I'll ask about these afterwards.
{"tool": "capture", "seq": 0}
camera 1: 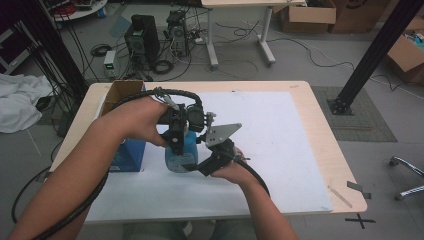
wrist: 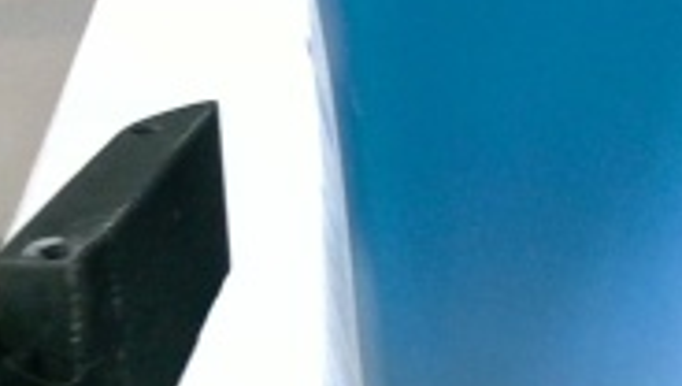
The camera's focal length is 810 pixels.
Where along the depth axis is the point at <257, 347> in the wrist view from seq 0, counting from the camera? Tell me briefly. 0.227 m or so.
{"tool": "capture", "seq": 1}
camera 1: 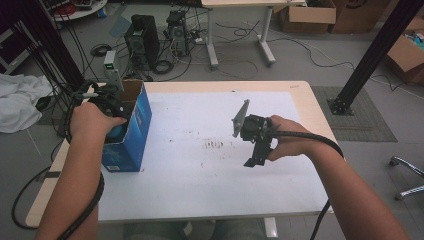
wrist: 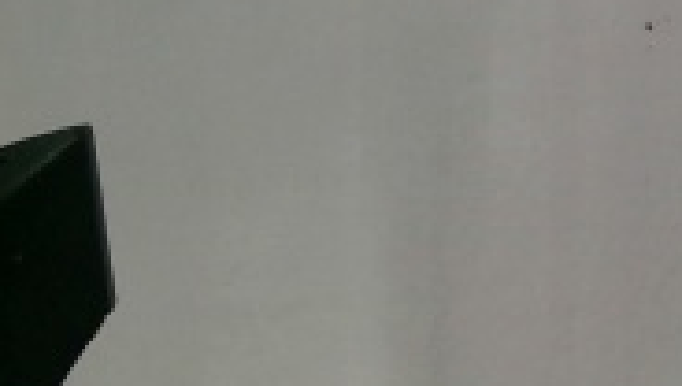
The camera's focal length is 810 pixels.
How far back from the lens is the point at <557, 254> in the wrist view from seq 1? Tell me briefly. About 0.215 m from the camera.
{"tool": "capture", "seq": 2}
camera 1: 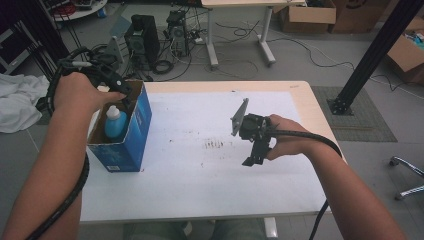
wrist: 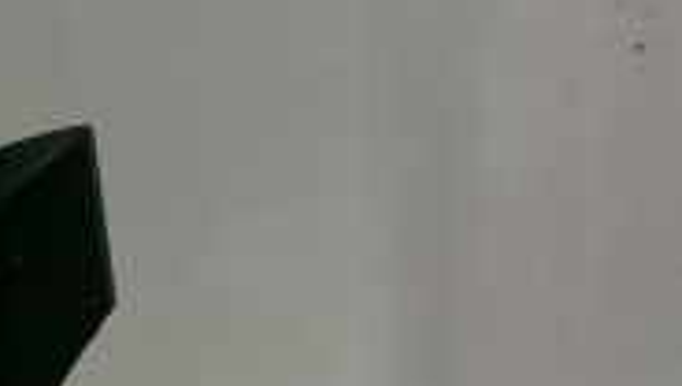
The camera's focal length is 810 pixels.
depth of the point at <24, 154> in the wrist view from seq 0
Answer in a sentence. The point at <24, 154> in the wrist view from seq 0 sits about 1.181 m away.
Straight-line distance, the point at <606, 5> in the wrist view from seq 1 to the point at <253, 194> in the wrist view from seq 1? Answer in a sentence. It comes to 0.107 m.
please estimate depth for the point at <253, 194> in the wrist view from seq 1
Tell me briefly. Somewhere near 0.219 m.
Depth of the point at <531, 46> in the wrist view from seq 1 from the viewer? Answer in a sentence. I'd estimate 0.208 m.
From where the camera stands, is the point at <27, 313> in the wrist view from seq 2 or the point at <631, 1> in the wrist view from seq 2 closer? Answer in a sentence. The nearer one is the point at <27, 313> in the wrist view from seq 2.
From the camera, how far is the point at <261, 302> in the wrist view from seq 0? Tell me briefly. Estimated at 0.237 m.
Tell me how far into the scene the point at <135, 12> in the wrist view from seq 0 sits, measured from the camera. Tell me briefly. Depth: 0.342 m.
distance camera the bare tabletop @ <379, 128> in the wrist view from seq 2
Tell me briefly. Depth: 0.216 m.
